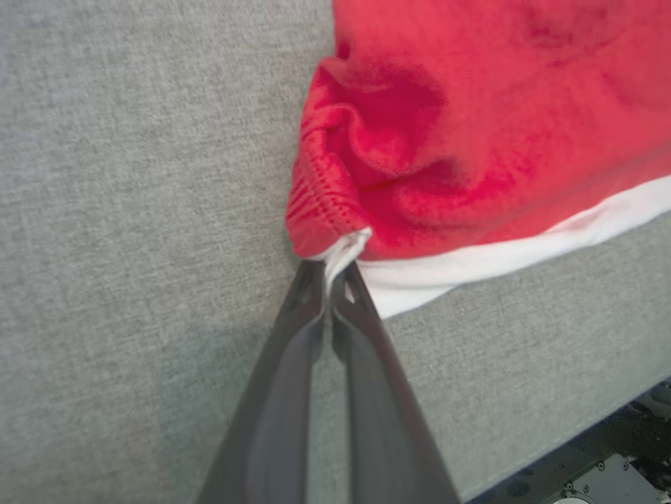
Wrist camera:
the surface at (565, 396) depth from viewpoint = 13.0 cm
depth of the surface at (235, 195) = 9.4 cm
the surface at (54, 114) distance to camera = 8.2 cm
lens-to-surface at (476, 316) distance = 11.6 cm
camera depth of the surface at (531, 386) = 12.4 cm
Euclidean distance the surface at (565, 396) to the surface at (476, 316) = 5.2 cm
